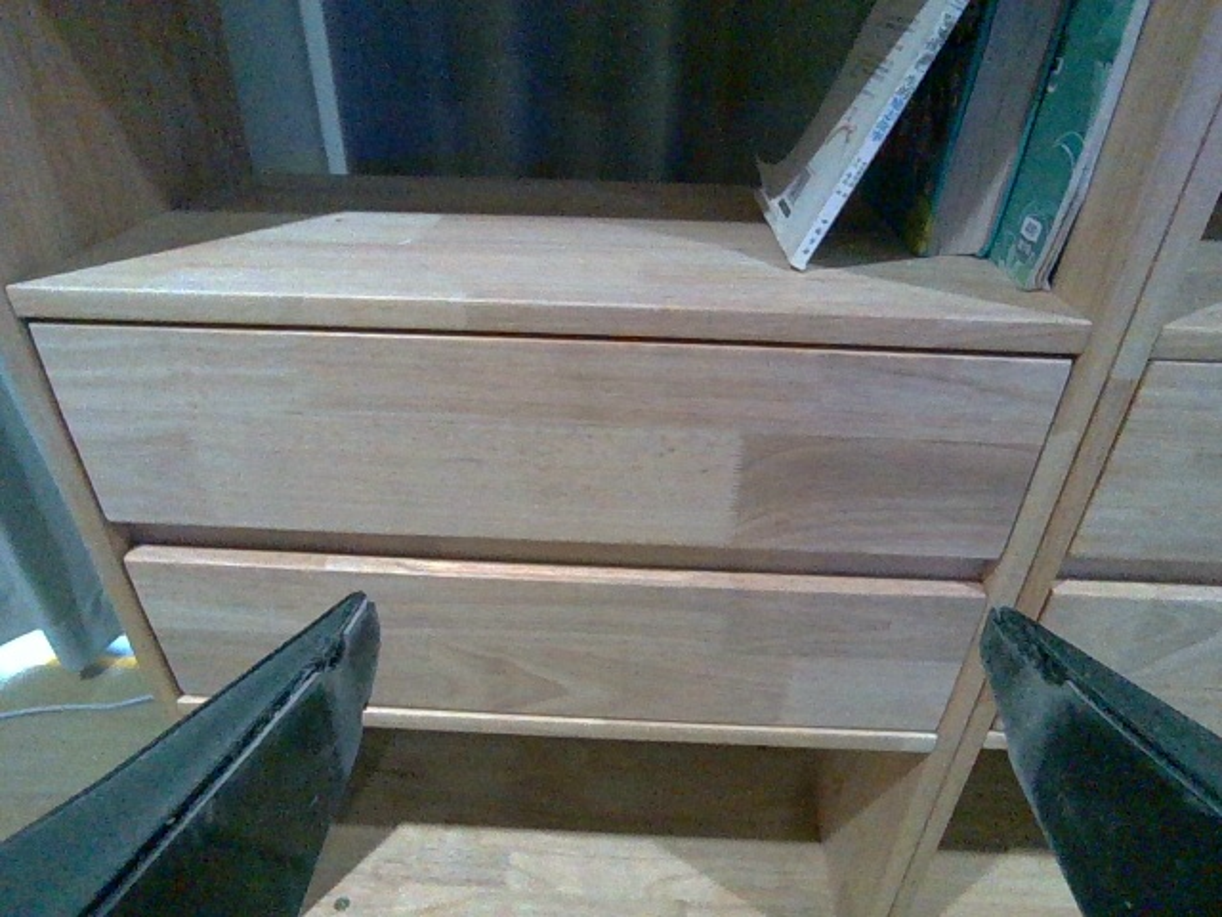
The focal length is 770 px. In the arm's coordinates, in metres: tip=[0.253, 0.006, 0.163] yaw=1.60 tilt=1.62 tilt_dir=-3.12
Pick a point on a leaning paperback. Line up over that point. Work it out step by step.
Leaning paperback: pixel (852, 132)
Where the gripper would land: below the image
Error right in the image ≈ 0.131 m
Error up in the image ≈ 0.387 m
Image right, in the arm's axes = (cos(yaw), sin(yaw)) = (cos(1.60), sin(1.60)) = (-0.029, 1.000)
Image up, in the arm's axes = (-sin(yaw), cos(yaw)) = (-1.000, -0.029)
Move = error right × image right + error up × image up = 0.131 × (-0.029, 1.000) + 0.387 × (-1.000, -0.029) = (-0.391, 0.120) m
Goal = tip + move = (0.253, 0.006) + (-0.391, 0.120) = (-0.138, 0.126) m
Length of the move = √((-0.391)² + 0.120²) = 0.409 m
Lined up before moving (within 0.02 m)? 0.409 ≥ 0.02, so no
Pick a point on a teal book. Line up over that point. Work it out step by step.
Teal book: pixel (1060, 146)
Where the gripper would land: below the image
Error right in the image ≈ 0.230 m
Error up in the image ≈ 0.347 m
Image right, in the arm's axes = (cos(yaw), sin(yaw)) = (cos(1.60), sin(1.60)) = (-0.029, 1.000)
Image up, in the arm's axes = (-sin(yaw), cos(yaw)) = (-1.000, -0.029)
Move = error right × image right + error up × image up = 0.230 × (-0.029, 1.000) + 0.347 × (-1.000, -0.029) = (-0.354, 0.220) m
Goal = tip + move = (0.253, 0.006) + (-0.354, 0.220) = (-0.101, 0.226) m
Length of the move = √((-0.354)² + 0.220²) = 0.417 m
Lined up before moving (within 0.02 m)? 0.417 ≥ 0.02, so no
